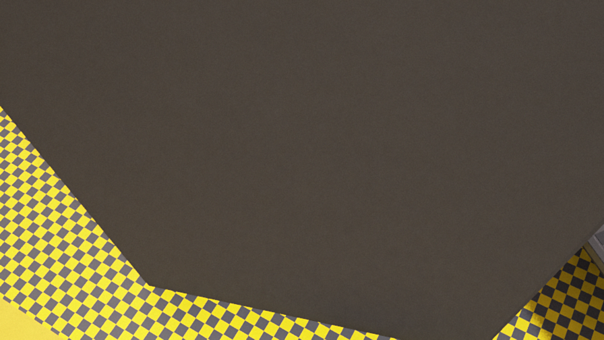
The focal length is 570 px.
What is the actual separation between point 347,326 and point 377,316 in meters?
0.073

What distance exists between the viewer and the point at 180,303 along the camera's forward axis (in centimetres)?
73.9

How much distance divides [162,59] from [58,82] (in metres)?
0.091

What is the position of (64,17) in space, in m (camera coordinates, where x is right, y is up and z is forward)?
(-0.130, 0.083, 0.312)

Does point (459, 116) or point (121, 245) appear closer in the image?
point (459, 116)

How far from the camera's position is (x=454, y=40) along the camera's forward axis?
26.2cm

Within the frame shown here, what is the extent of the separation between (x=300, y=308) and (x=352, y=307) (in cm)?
7.6

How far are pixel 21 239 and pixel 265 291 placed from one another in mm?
379

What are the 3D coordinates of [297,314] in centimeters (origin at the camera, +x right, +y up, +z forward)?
(-0.5, -18.0, 71.2)

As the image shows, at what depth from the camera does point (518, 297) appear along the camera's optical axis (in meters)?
0.505

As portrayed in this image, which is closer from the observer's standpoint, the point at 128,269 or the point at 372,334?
the point at 372,334

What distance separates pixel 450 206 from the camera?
1.292ft

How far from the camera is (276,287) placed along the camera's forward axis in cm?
63.7

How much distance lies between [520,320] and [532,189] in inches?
16.44

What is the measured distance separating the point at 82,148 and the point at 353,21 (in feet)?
0.890

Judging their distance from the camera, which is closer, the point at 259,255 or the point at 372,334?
the point at 259,255

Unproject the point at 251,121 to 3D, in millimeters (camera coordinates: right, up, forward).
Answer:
(-32, 31, 358)

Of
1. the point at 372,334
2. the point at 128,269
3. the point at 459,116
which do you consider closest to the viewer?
the point at 459,116

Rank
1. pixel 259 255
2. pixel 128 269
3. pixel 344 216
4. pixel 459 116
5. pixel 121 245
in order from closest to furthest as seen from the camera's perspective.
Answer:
pixel 459 116 → pixel 344 216 → pixel 259 255 → pixel 121 245 → pixel 128 269

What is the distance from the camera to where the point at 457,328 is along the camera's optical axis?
616mm

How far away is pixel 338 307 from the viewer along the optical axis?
0.648m

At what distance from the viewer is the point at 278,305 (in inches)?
27.35

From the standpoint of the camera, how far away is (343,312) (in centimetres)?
65.9
